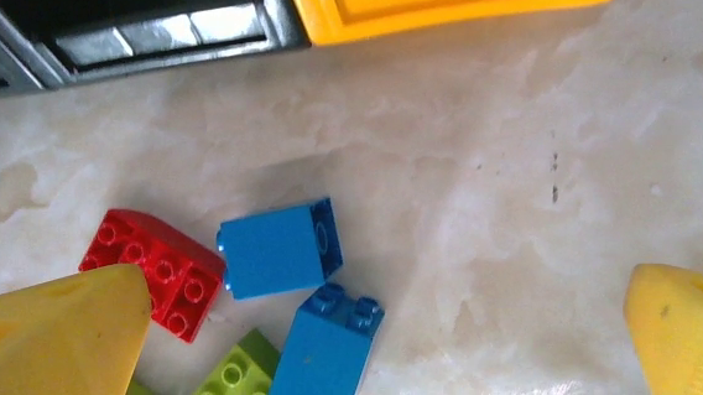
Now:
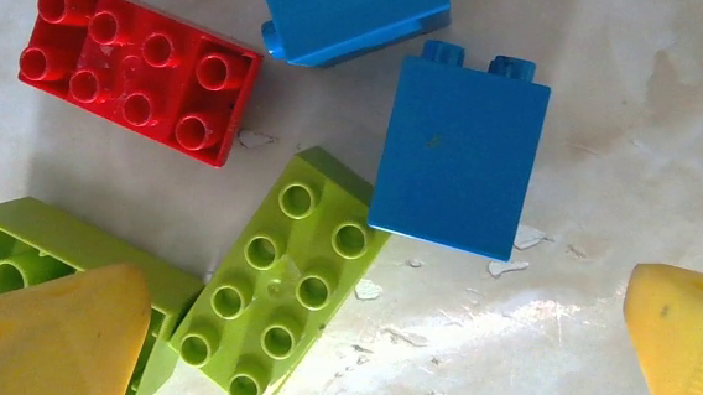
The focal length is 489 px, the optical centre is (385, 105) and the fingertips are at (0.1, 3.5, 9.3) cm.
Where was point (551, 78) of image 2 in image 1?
[398, 308]
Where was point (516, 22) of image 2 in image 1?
[382, 270]
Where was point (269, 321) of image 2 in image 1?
out of view
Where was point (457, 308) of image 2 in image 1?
out of view
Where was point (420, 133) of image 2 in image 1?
[301, 354]
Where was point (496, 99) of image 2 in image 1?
[344, 341]
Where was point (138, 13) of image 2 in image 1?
[154, 245]
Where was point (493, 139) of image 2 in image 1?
[339, 364]
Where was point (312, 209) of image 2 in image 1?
[240, 381]
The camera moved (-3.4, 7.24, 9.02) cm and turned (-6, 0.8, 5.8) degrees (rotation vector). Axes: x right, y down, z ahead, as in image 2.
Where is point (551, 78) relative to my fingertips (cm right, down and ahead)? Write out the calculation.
Same point in image 1: (398, 308)
Lens distortion: small
Without the rotation = (398, 308) rotated by (6, -0.8, -5.8) degrees = (408, 248)
Shift in y = 248 - 78 = 170 px
Pixels from centre = 248 - 105 = 143 px
Depth = (focal length · move down - pixels from centre · move ahead) / shift = (489 · 7.24 - 143 · 9.02) / 170 = (3540.36 - 1289.86) / 170 = 2250.5 / 170 = 13.2 cm
Right of the camera = (x - centre x) · depth / focal length = (551 - 385) · 13.2 / 489 = 4.5 cm
Down from the camera = (y - centre y) · depth / focal length = (78 - 105) · 13.2 / 489 = -0.7 cm
Offset = (right, down, depth) - fingertips = (4.5, -0.7, 13.2) - (0.1, 3.5, 9.3) = (4.4, -4.2, 3.9) cm
Between the fingers? no
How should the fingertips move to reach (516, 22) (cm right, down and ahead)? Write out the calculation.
Same point in image 1: (382, 270)
Lens distortion: small
Without the rotation = (382, 270) rotated by (6, -0.8, -5.8) degrees = (389, 215)
Shift in y = 215 - 22 = 193 px
Pixels from centre = 215 - 105 = 110 px
Depth = (focal length · move down - pixels from centre · move ahead) / shift = (489 · 7.24 - 110 · 9.02) / 193 = (3540.36 - 992.2) / 193 = 2548.16 / 193 = 13.2 cm
Right of the camera = (x - centre x) · depth / focal length = (516 - 385) · 13.2 / 489 = 3.5 cm
Down from the camera = (y - centre y) · depth / focal length = (22 - 105) · 13.2 / 489 = -2.2 cm
Offset = (right, down, depth) - fingertips = (3.5, -2.2, 13.2) - (0.1, 3.5, 9.3) = (3.4, -5.7, 3.9) cm
Between the fingers? no
